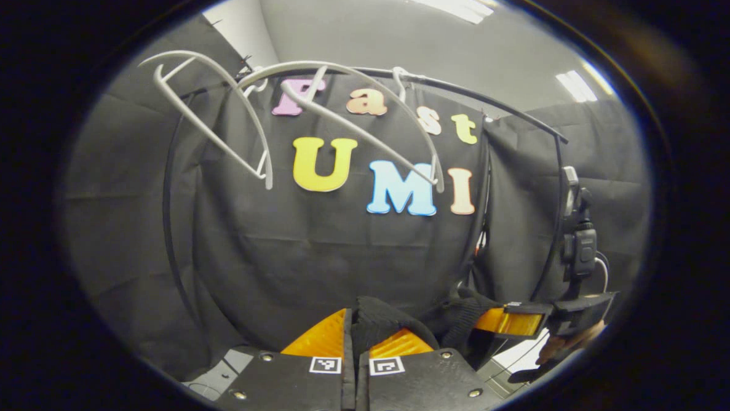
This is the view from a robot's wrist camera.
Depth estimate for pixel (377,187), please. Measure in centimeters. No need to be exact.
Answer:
Estimated at 104 centimeters.
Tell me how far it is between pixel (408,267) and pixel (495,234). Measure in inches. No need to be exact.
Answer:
It comes to 21 inches.
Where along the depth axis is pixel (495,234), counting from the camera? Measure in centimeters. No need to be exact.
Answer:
Close to 92 centimeters.
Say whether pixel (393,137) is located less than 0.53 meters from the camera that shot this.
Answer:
No.
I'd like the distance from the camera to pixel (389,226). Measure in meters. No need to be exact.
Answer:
1.02 meters, roughly.
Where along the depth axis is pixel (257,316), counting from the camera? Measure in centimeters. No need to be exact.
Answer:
About 76 centimeters from the camera.
